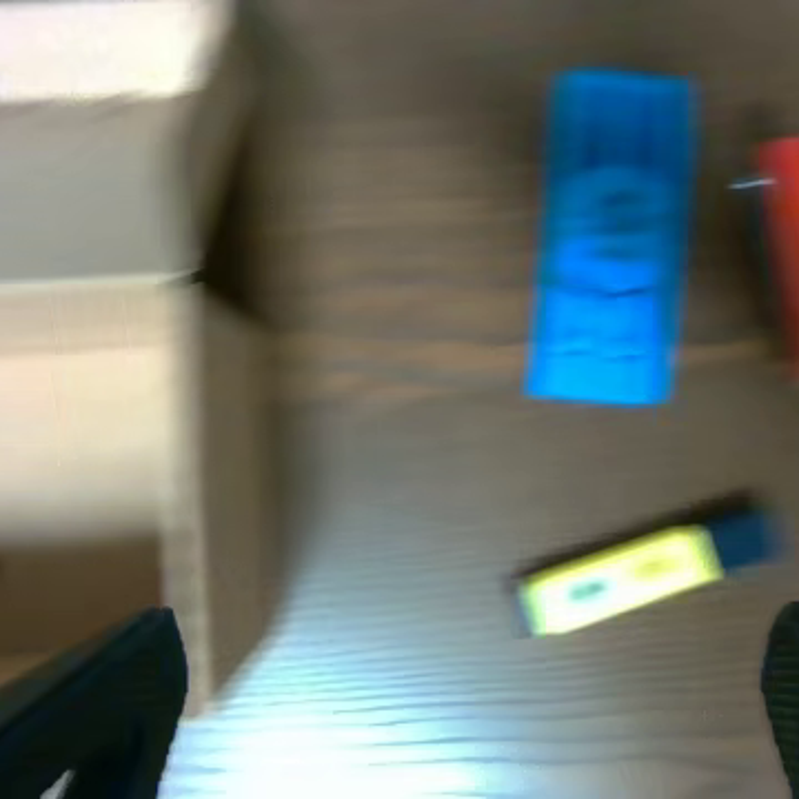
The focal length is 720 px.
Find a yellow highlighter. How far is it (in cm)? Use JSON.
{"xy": [580, 589], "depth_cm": 30.3}
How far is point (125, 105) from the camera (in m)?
0.30
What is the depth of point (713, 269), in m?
0.33
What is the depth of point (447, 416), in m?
0.32
